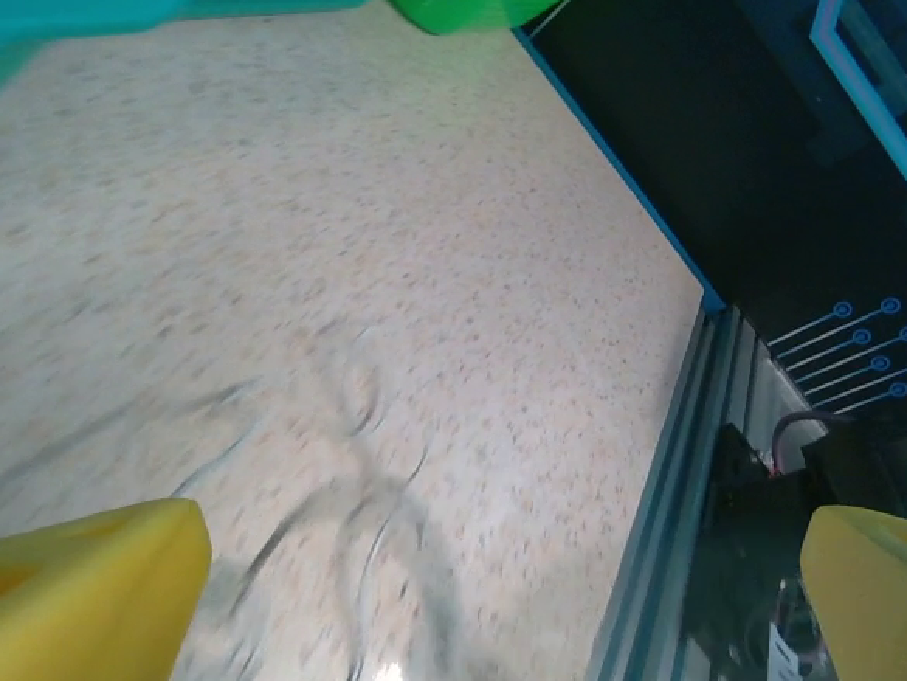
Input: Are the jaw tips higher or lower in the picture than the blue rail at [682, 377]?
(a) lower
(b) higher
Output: a
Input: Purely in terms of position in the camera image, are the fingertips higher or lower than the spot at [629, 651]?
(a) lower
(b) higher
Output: b
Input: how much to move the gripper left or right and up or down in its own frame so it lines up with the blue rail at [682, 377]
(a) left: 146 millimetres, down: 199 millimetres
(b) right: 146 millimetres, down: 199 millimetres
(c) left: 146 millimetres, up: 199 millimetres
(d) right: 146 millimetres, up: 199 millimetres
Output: b
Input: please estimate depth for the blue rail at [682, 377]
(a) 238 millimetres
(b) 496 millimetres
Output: b
